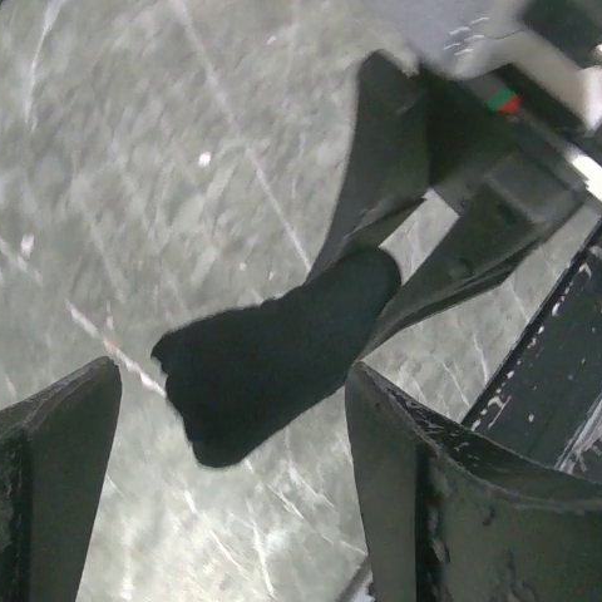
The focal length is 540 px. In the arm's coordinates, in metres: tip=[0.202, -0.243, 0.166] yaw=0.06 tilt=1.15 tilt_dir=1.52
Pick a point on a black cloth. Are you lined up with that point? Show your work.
Black cloth: pixel (255, 363)
Going straight down, the gripper lands at: (195, 388)
Offset right in the image ~ 0.022 m
Offset up in the image ~ 0.011 m
Image right, in the arm's axes = (cos(yaw), sin(yaw)) = (cos(0.06), sin(0.06)) = (0.998, 0.060)
Image up, in the arm's axes = (-sin(yaw), cos(yaw)) = (-0.060, 0.998)
Move = offset right * image right + offset up * image up = 0.022 * (0.998, 0.060) + 0.011 * (-0.060, 0.998) = (0.021, 0.012) m
New position = tip + move = (0.202, -0.243) + (0.021, 0.012) = (0.223, -0.231) m
Length of the move = sqrt(0.021**2 + 0.012**2) = 0.024 m
Lined up (within 0.02 m)? 0.024 >= 0.02, so no
